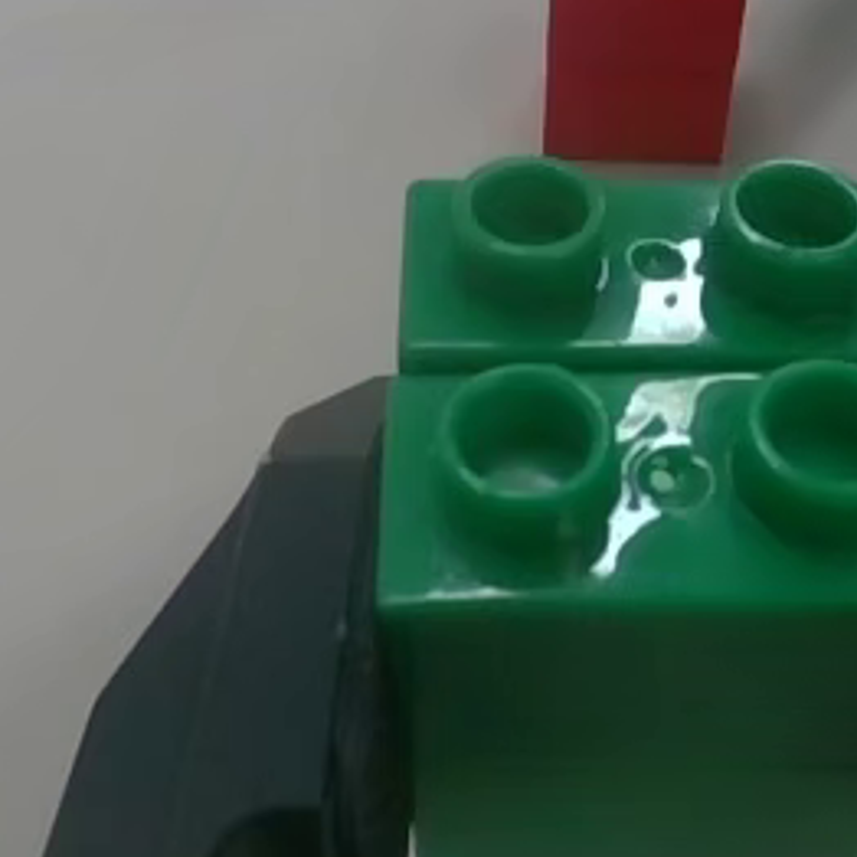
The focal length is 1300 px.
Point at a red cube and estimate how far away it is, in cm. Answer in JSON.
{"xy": [642, 8], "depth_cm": 20.6}
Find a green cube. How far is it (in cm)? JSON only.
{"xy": [655, 606], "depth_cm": 6.7}
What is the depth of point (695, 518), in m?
0.071
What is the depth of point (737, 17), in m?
0.206
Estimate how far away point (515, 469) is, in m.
0.074
